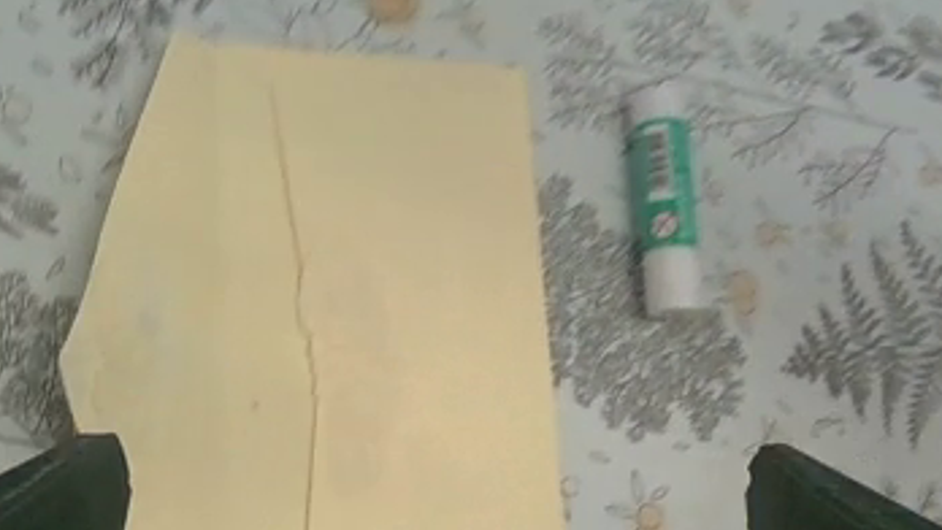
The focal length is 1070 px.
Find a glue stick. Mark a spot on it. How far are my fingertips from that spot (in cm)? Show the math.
Where the fingertips would meet: pixel (431, 468), depth ≈ 14.9 cm
Glue stick: pixel (659, 139), depth ≈ 37.6 cm
Forward = object depth − fingertip depth = 37.6 − 14.9 = 22.7 cm
Right of the fingertips ≈ 7.8 cm
Down from the fingertips ≈ -8.9 cm
Distance = √(forward² + right² + down²) = √(22.7² + 7.8² + (-8.9)²) = 25.6 cm
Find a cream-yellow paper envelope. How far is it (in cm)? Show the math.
Pixel: (309, 342)
Edges: (71, 402), (548, 360)
Span in the image = √((548 − 71)² + (402 − 360)²) = 479 px
Physical span ≈ 15.7 cm
Depth = focal length × physical span / span in the image = 1070 × 15.7 / 479 = 35.1 cm
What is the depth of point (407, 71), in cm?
36.9
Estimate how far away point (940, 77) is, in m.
0.448
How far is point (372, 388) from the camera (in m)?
0.344
